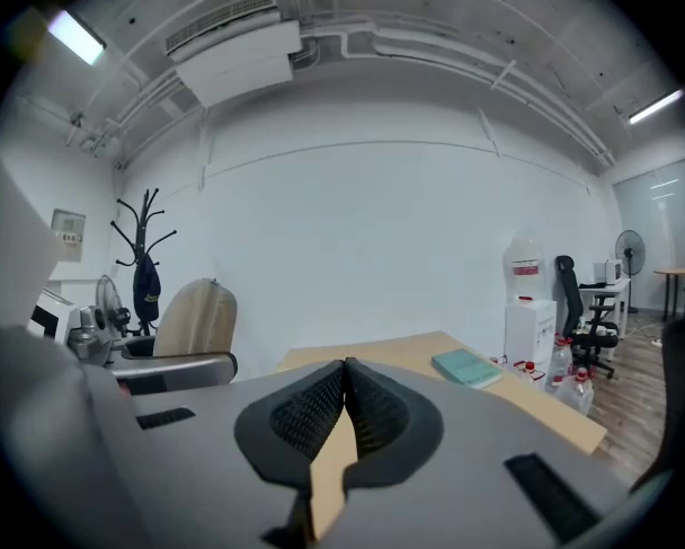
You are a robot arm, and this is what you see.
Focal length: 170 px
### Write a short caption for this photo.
A fisheye view past a gripper's dark fingers shows a white-walled office with a coat rack, a water dispenser and exposed ceiling pipes.

### If you stretched a string from point column 364, row 200 straight to the table @ column 394, row 353, how long would it be, in inches?
around 38.6 inches

### Tell me the distance from the viewpoint to point column 254, row 136. (in inches)
around 46.2 inches

### distance camera the table @ column 394, row 353
(in inches)
around 34.2 inches

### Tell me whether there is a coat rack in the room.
Yes, a dark coat rack stands against the wall on the left.

### need distance point column 254, row 136 to point column 210, row 262
(in inches)
around 44.9 inches

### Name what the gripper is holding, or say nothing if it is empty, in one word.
Nothing

